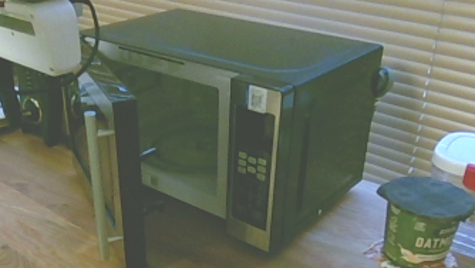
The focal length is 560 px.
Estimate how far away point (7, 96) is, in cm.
70.8
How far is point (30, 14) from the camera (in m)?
0.565
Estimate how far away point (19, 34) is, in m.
0.610
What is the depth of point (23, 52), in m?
0.617
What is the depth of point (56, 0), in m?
0.575
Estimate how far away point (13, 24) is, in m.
0.616
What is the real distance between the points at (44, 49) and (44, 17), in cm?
3.2
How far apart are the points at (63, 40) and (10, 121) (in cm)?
18.6
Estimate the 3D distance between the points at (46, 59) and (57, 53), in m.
0.016
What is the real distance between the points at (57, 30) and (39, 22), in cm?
2.0
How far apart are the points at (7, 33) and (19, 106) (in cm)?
11.8
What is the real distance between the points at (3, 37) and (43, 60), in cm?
8.1
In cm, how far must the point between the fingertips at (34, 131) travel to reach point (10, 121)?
4.2
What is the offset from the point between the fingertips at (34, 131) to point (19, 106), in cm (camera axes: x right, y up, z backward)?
-2.5, 3.5, -1.7
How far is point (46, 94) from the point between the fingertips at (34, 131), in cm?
8.7
